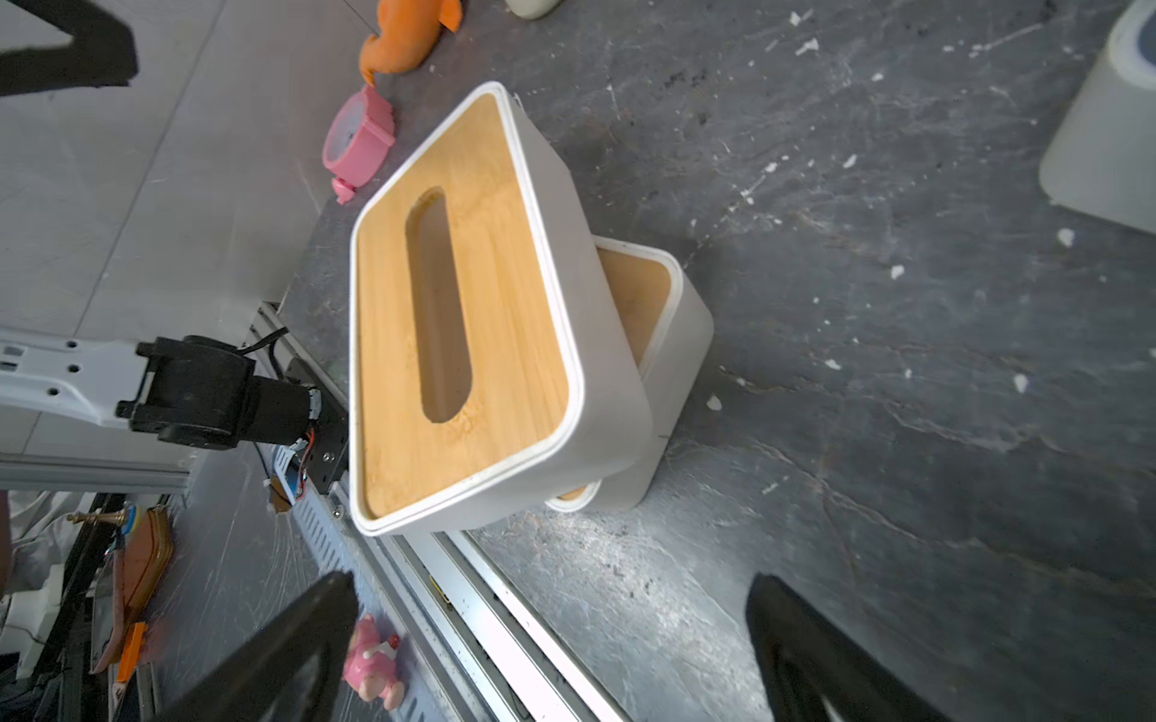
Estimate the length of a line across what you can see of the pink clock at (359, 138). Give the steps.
Physical span ≈ 11.1 cm
Endpoints: (335, 175), (385, 100)
Apparent span = √((385 − 335)² + (175 − 100)²) = 90 px
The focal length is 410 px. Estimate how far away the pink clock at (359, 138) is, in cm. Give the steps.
Depth = focal length × physical span / apparent span = 410 × 11.1 / 90 = 50.6 cm
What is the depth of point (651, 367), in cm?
17.8
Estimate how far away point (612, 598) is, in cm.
21.8
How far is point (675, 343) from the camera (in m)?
0.188
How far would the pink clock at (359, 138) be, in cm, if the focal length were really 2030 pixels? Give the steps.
Depth = focal length × physical span / apparent span = 2030 × 11.1 / 90 = 250.4 cm
